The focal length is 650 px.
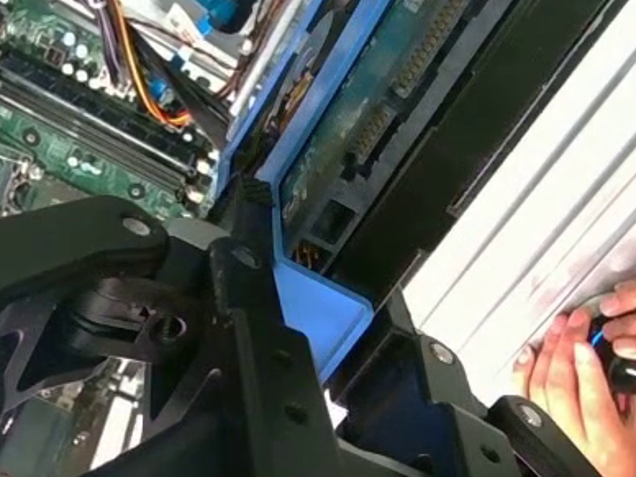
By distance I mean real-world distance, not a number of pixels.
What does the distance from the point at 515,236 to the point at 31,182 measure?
0.341 m

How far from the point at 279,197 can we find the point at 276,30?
6.03 inches

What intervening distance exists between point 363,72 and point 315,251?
0.038 m

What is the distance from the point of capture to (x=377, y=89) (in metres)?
0.126

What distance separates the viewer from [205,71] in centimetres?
35.8

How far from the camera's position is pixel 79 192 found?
0.427 meters

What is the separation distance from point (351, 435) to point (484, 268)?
38.9cm

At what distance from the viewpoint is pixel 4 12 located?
38.0 cm

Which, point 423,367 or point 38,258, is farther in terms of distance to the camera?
point 423,367

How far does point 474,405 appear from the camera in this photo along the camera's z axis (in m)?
0.115

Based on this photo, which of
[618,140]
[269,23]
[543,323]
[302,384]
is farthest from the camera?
[543,323]

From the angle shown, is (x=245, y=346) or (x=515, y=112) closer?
(x=245, y=346)

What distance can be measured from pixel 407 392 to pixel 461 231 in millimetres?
377

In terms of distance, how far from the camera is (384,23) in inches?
5.45

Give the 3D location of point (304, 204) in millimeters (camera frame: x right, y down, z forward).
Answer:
(-3, -7, 137)

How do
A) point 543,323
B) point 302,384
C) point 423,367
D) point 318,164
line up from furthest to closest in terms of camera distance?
1. point 543,323
2. point 318,164
3. point 423,367
4. point 302,384

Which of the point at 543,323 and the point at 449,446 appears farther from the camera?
the point at 543,323

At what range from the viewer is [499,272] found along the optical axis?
496 mm

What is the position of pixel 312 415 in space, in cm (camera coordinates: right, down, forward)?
(-0.1, 2.2, 8.0)

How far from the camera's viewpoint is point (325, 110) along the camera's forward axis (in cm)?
14.8

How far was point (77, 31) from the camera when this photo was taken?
0.387 meters

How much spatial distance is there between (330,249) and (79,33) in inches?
12.61

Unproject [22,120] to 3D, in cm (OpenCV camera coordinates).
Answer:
(-19.0, -7.6, 40.8)
